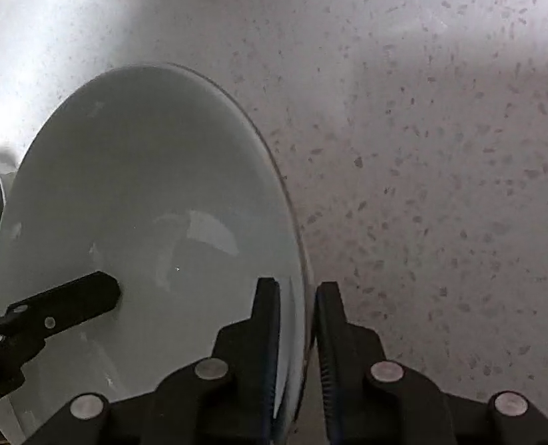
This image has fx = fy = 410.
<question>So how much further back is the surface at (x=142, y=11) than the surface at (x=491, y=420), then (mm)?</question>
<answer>180 mm.</answer>
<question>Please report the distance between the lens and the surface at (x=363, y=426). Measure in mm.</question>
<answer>68 mm.</answer>
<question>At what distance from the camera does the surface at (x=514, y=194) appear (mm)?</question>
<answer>124 mm.</answer>
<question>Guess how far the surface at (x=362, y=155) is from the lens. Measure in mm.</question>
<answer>154 mm.</answer>
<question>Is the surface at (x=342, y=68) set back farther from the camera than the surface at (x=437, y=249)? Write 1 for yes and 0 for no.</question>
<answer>1</answer>
